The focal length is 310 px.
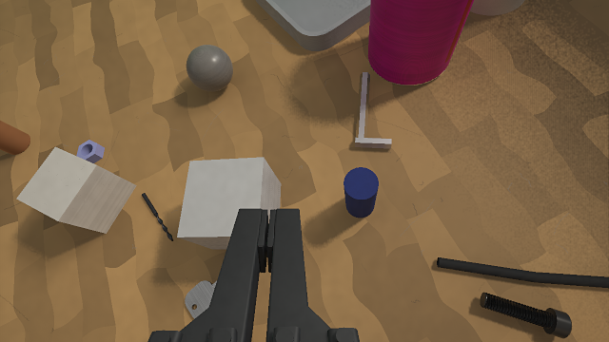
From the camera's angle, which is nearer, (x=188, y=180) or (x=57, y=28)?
(x=188, y=180)

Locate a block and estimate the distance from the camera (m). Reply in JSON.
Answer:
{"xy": [225, 197], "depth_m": 0.204}

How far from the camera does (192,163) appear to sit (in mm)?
218

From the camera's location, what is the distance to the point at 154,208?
26.8 cm

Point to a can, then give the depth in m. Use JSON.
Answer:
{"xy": [414, 38], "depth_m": 0.225}

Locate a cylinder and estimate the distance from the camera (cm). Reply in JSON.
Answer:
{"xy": [361, 191], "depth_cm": 19.7}

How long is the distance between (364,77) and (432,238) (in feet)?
0.492

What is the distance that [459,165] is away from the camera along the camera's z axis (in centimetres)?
24.3

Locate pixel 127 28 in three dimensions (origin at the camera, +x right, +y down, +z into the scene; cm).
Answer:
(-21.0, -16.9, 36.7)

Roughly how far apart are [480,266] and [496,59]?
0.607ft

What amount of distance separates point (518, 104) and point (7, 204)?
0.473m

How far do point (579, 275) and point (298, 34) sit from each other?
11.47 inches

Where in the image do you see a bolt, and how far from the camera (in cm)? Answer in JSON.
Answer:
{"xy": [530, 314], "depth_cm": 19.0}

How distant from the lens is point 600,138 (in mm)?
235

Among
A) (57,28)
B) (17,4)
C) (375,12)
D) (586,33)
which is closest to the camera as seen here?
(375,12)

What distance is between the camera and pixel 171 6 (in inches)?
14.58

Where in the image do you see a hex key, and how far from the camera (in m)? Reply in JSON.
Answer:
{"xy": [363, 118], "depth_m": 0.263}

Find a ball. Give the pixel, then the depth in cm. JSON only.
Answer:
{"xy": [209, 67], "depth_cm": 27.4}

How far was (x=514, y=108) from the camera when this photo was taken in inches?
10.02

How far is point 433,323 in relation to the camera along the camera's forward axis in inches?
8.10

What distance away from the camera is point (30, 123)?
332 mm

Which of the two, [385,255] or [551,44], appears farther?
[551,44]

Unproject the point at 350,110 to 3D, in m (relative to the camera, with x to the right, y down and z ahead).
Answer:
(0.042, -0.054, 0.278)
